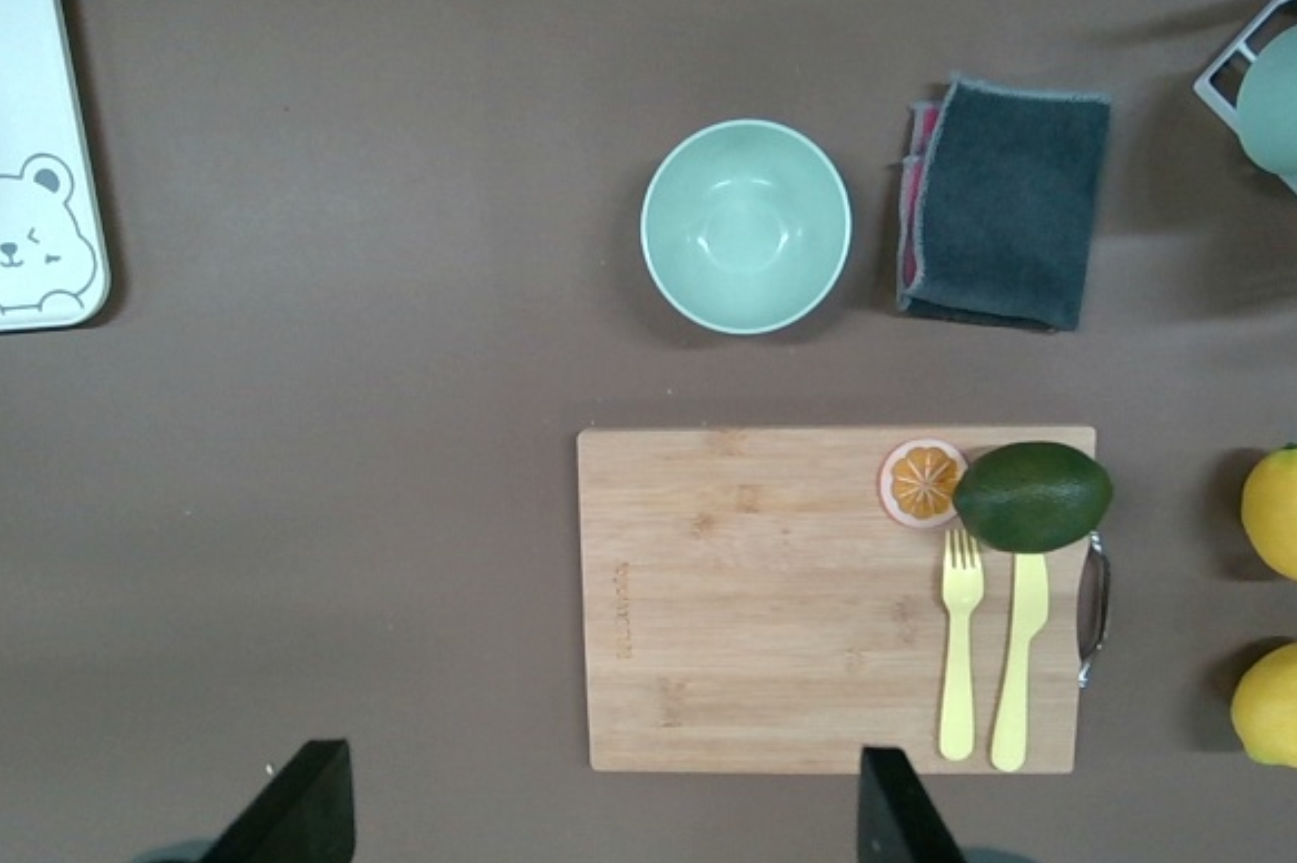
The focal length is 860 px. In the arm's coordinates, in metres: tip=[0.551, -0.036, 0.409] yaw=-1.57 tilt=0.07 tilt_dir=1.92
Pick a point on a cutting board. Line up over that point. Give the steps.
Cutting board: at (766, 617)
Where the gripper would land: (689, 458)
Offset right in the image ≈ 0.050 m
Offset up in the image ≈ -0.107 m
Image right, in the arm's axes = (cos(yaw), sin(yaw)) = (cos(-1.57), sin(-1.57)) = (0.001, -1.000)
Image up, in the arm's axes = (-sin(yaw), cos(yaw)) = (1.000, 0.001)
Move = offset right × image right + offset up × image up = 0.050 × (0.001, -1.000) + (-0.107) × (1.000, 0.001) = (-0.107, -0.050) m
New position = tip + move = (0.551, -0.036) + (-0.107, -0.050) = (0.444, -0.086) m
Distance to move = √((-0.107)² + (-0.050)²) = 0.118 m
Lined up before moving (within 0.02 m)? 0.118 ≥ 0.02, so no
